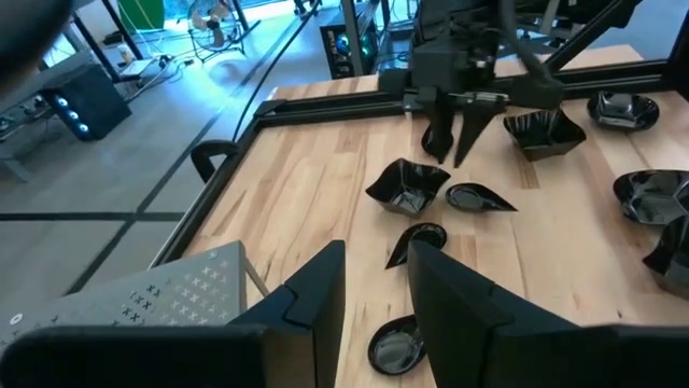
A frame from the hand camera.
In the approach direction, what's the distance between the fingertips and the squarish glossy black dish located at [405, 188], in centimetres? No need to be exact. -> Approximately 36 centimetres.
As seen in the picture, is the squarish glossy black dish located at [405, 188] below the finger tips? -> No.
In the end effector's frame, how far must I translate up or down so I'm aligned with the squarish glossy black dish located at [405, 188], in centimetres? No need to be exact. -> Down by 10 centimetres.
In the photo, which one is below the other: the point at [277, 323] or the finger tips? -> The point at [277, 323].
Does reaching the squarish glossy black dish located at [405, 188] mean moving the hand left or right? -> Right.
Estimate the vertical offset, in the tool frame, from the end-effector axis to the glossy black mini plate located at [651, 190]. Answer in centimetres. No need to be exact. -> Down by 7 centimetres.
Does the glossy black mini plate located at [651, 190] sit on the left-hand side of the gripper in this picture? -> No.
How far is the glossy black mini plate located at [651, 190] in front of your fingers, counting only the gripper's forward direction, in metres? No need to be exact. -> Approximately 0.27 metres.
